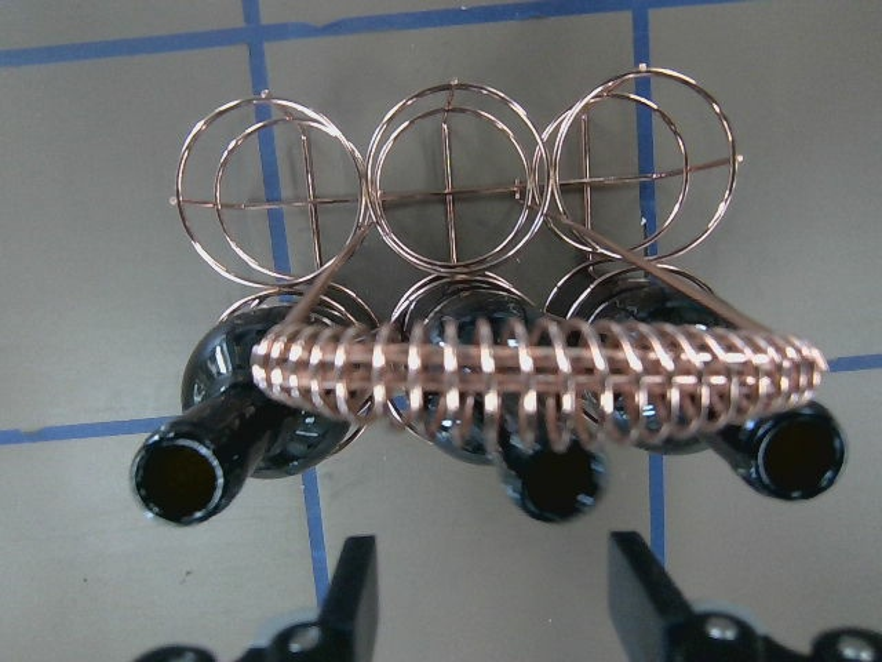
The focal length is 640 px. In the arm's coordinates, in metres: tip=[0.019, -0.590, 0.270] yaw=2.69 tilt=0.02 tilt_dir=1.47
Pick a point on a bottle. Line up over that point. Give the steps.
Bottle: pixel (230, 435)
Spot straight below the gripper: (461, 375)
Gap right in the image ~ -0.070 m
Gap up in the image ~ 0.029 m (measured parallel to the ground, though from here the point appears below the landing spot)
Image right, in the arm's axes = (cos(yaw), sin(yaw)) = (cos(2.69), sin(2.69)) = (-0.900, 0.436)
Image up, in the arm's axes = (-sin(yaw), cos(yaw)) = (-0.436, -0.900)
Move = gap right * image right + gap up * image up = -0.070 * (-0.900, 0.436) + 0.029 * (-0.436, -0.900) = (0.050, -0.057) m
New position = tip + move = (0.019, -0.590) + (0.050, -0.057) = (0.069, -0.647) m
Length of the move = sqrt(0.050**2 + (-0.057)**2) = 0.076 m
Lined up before moving (within 0.02 m)? 0.076 >= 0.02, so no
